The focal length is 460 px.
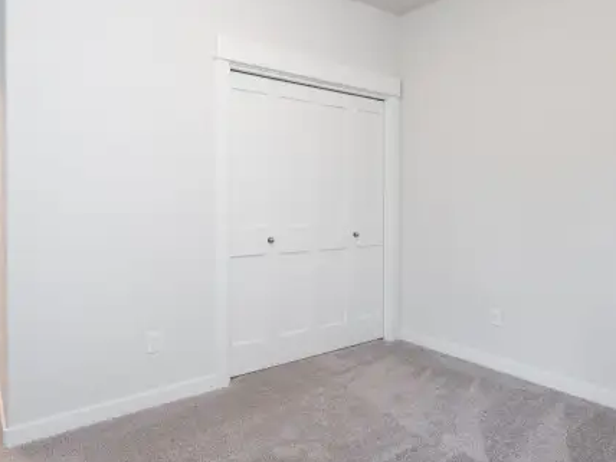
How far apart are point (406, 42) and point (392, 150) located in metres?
0.85

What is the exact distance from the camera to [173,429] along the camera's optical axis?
2.20m

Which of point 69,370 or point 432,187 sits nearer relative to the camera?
point 69,370

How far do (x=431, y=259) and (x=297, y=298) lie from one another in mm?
1076

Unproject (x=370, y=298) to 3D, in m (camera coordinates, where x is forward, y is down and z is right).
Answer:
(3.66, 0.52, 0.48)

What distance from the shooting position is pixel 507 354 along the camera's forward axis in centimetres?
312

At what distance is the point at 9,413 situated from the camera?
1993 millimetres

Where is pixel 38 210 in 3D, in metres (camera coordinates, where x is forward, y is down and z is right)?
(2.02, -0.09, -1.25)

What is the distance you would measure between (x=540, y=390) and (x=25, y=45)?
3.28 metres

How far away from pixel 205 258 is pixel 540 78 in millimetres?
2282

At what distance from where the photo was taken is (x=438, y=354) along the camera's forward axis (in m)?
3.41

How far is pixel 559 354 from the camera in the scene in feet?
9.45

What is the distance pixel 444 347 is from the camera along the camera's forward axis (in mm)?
3459

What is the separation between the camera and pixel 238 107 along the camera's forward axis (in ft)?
9.12

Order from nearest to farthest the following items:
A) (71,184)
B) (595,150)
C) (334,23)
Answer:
(71,184), (595,150), (334,23)

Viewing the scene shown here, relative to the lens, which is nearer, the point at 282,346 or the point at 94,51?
the point at 94,51

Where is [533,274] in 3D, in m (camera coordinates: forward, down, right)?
(2.97, 0.26, 1.37)

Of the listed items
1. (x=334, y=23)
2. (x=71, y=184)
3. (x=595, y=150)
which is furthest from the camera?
(x=334, y=23)

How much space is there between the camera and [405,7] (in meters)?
3.47

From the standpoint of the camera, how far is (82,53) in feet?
6.93

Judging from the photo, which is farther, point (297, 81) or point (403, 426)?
point (297, 81)

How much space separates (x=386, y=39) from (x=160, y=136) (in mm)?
2047

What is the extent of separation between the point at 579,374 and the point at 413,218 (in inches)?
56.5
